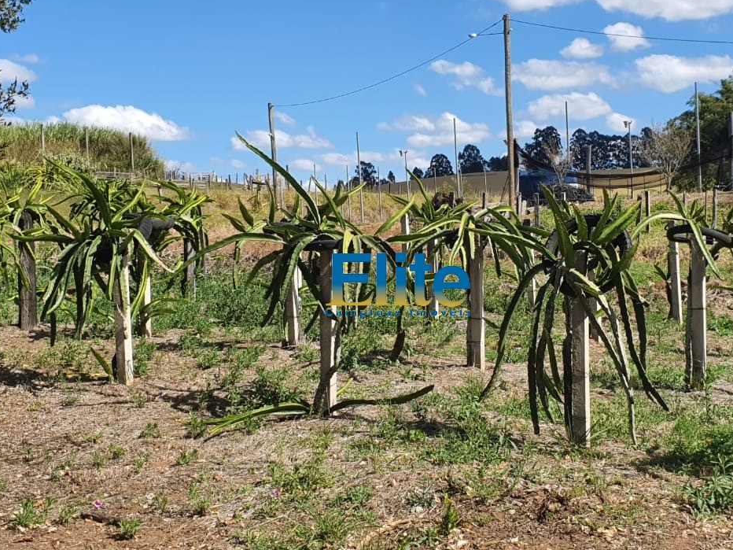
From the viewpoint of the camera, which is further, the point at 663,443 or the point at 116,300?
the point at 116,300

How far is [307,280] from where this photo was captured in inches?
226

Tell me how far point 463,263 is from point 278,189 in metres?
15.7

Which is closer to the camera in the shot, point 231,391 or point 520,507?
point 520,507

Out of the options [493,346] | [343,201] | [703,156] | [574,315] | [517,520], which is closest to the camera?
[517,520]

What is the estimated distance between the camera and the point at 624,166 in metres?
58.7

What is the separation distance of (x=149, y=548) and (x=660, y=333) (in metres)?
6.74

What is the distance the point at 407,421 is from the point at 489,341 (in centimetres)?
324

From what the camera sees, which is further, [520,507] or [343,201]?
[343,201]

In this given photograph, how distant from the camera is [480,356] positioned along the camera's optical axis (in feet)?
23.7

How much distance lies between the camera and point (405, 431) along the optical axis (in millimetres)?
5267

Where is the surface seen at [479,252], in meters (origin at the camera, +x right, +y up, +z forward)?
(0.97, 0.19, 7.06)

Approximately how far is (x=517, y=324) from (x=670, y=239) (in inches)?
85.0

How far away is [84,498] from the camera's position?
4633 mm

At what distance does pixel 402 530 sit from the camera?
3.91m

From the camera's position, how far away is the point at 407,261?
5881 mm

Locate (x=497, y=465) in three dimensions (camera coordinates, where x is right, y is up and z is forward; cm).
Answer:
(73, -106, 456)

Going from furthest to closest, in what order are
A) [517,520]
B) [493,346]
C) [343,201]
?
1. [493,346]
2. [343,201]
3. [517,520]

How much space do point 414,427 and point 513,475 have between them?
44.0 inches

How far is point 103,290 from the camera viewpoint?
6638 millimetres

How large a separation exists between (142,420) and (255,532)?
209cm

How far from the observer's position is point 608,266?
4582 mm

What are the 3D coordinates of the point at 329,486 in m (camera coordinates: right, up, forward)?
(-0.20, -1.14, 4.47)
